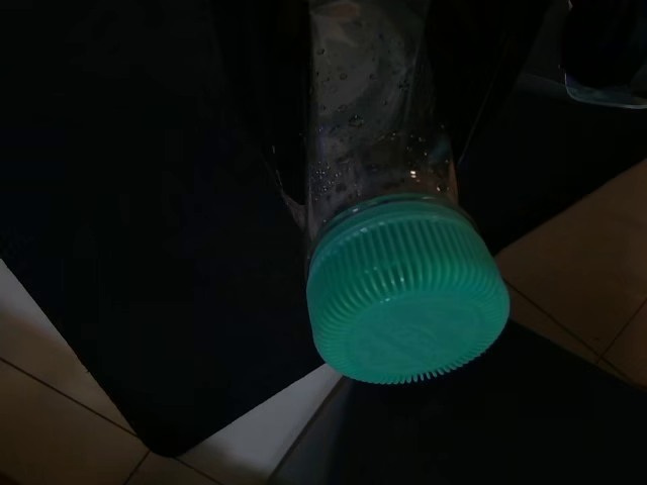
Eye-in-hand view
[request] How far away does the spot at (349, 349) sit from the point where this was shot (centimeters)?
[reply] It's roughly 6.9 centimeters from the lens.
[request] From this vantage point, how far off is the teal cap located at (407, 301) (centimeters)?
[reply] The depth is 6.4 centimeters.
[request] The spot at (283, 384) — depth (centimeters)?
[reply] Depth: 68.5 centimeters.
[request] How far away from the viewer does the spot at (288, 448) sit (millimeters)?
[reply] Roughly 705 millimeters.
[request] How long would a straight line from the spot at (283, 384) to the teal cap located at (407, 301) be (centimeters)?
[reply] That's roughly 66.4 centimeters.
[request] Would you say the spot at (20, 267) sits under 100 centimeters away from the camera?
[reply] yes
